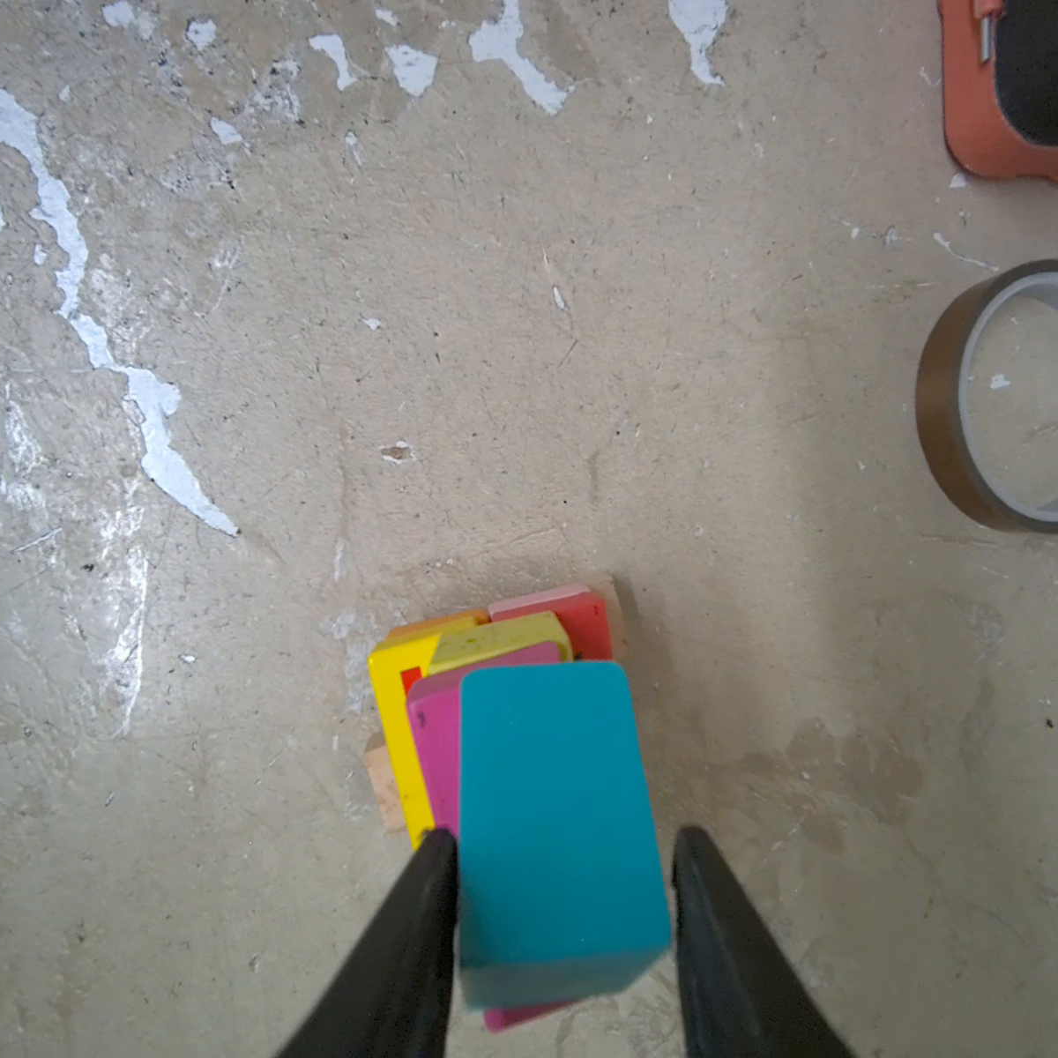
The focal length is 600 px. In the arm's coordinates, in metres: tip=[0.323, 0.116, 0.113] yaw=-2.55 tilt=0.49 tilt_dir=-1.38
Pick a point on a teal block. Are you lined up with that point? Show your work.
Teal block: at (547, 750)
Spot straight below the gripper: (555, 867)
Gap right in the image: about -0.001 m
Gap up in the image: about 0.018 m
Image right, in the arm's axes = (cos(yaw), sin(yaw)) = (cos(-2.55), sin(-2.55)) = (-0.830, -0.558)
Image up, in the arm's axes = (-sin(yaw), cos(yaw)) = (0.558, -0.830)
Move = gap right * image right + gap up * image up = -0.001 * (-0.830, -0.558) + 0.018 * (0.558, -0.830) = (0.011, -0.014) m
New position = tip + move = (0.323, 0.116) + (0.011, -0.014) = (0.334, 0.102) m
Length of the move = sqrt(0.011^2 + (-0.014)^2) = 0.018 m
Lined up (within 0.02 m)? 0.018 < 0.02, so yes
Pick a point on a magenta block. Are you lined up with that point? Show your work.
Magenta block: at (437, 750)
Spot straight below the gripper: (555, 867)
Gap right in the image: about -0.019 m
Gap up in the image: about 0.014 m
Image right, in the arm's axes = (cos(yaw), sin(yaw)) = (cos(-2.55), sin(-2.55)) = (-0.830, -0.558)
Image up, in the arm's axes = (-sin(yaw), cos(yaw)) = (0.558, -0.830)
Move = gap right * image right + gap up * image up = -0.019 * (-0.830, -0.558) + 0.014 * (0.558, -0.830) = (0.024, -0.001) m
New position = tip + move = (0.323, 0.116) + (0.024, -0.001) = (0.347, 0.115) m
Length of the move = sqrt(0.024^2 + (-0.001)^2) = 0.024 m
Lined up (within 0.02 m)? 0.024 >= 0.02, so no
